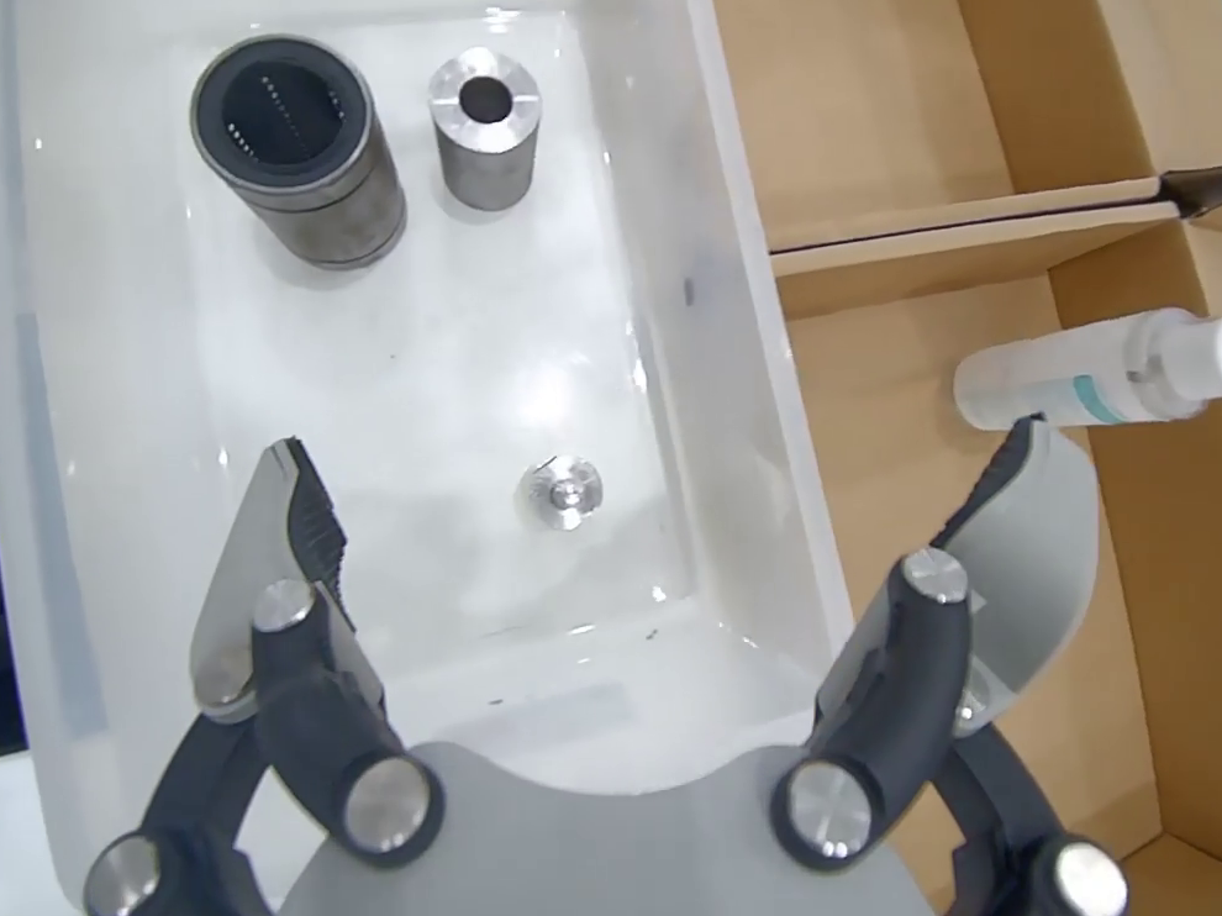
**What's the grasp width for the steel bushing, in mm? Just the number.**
34

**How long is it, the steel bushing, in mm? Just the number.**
59

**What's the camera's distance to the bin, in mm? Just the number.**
179

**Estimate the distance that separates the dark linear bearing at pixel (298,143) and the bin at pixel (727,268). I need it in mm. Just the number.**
157

